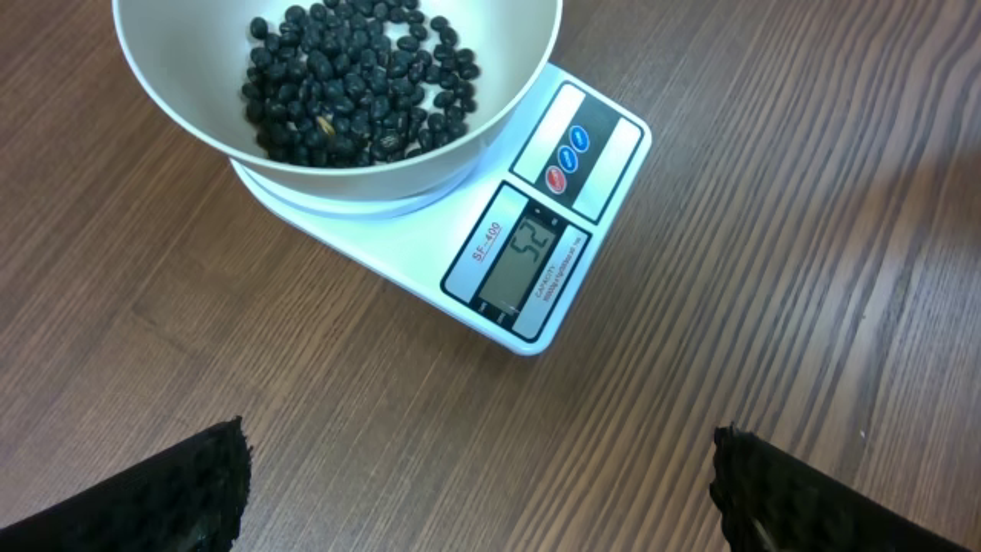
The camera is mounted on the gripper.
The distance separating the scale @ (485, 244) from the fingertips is 16.6 cm.
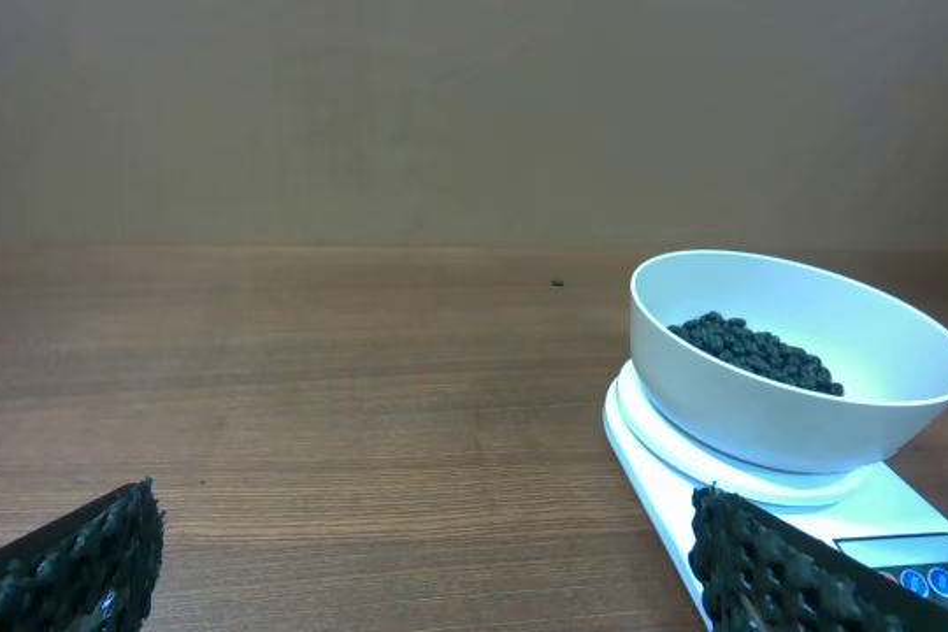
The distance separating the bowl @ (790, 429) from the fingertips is 22.7 cm.
